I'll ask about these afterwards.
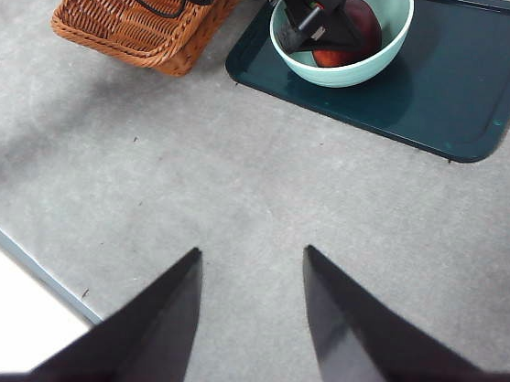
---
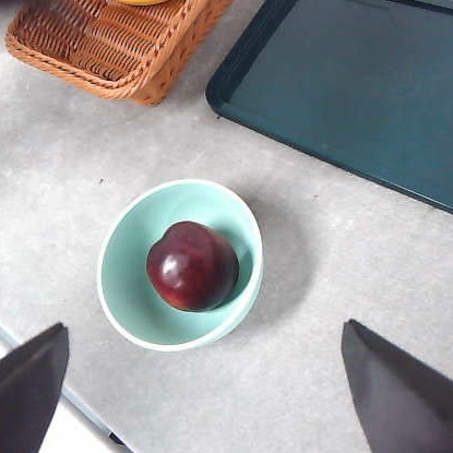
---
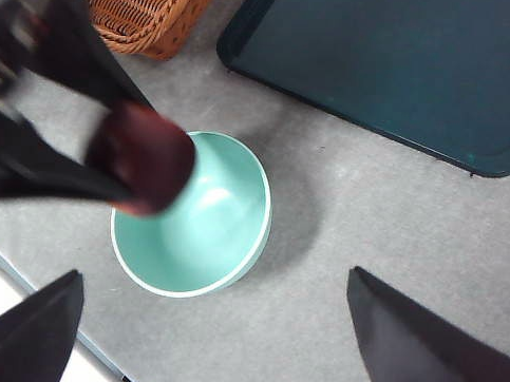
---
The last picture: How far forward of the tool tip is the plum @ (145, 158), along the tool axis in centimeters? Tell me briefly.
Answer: Estimated 12.1 cm.
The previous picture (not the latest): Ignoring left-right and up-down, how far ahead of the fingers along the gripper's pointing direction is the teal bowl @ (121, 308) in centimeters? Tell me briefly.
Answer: Looks like 19.3 cm.
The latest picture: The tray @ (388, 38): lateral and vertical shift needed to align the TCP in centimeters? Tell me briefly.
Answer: Translate 13.9 cm right and 3.1 cm up.
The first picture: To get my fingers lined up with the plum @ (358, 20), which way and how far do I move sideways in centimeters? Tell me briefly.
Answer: Estimate: 8.8 cm right.
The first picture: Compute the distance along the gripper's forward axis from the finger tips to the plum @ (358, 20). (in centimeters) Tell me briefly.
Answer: 25.7 cm more.
